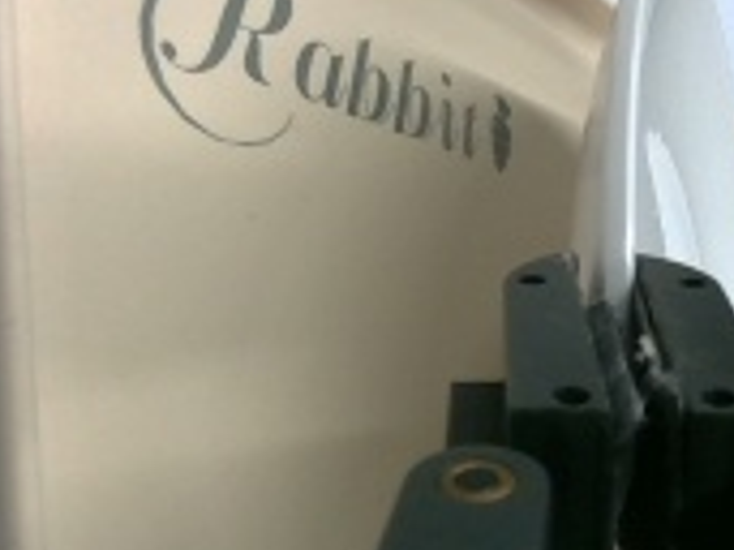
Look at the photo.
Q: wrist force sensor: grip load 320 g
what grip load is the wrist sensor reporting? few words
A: 320 g
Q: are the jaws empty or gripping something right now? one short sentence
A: The jaws are gripping the edge of a glossy white object.
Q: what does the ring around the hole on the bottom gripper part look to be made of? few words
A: Brass-coloured metal
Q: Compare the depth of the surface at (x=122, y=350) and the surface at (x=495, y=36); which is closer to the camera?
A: the surface at (x=122, y=350)
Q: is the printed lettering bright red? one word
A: No
